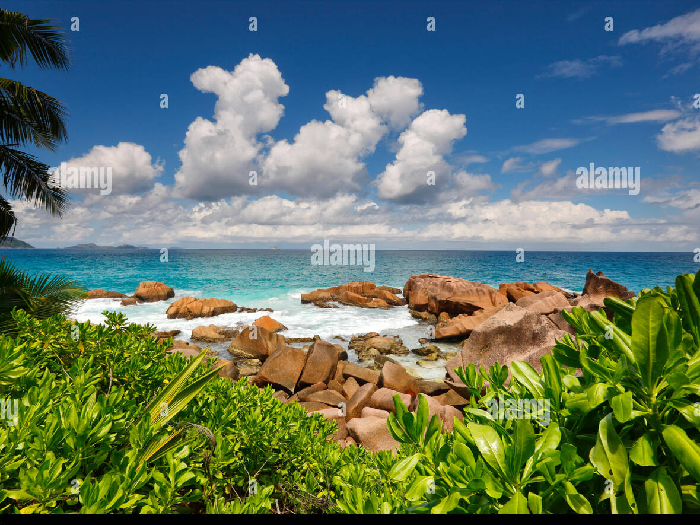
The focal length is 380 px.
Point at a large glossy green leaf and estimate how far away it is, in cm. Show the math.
Location: (654, 337)
Edges: (650, 391), (656, 295)
Apparent size = √((656 - 650)² + (391 - 295)²) = 96 px
True size ≈ 18.0 cm
Distance from the camera = focal length · true size / apparent size = 380 · 18.0 / 96 = 71.2 cm
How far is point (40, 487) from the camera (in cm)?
75.8
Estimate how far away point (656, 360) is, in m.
0.714
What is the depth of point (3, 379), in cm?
89.0
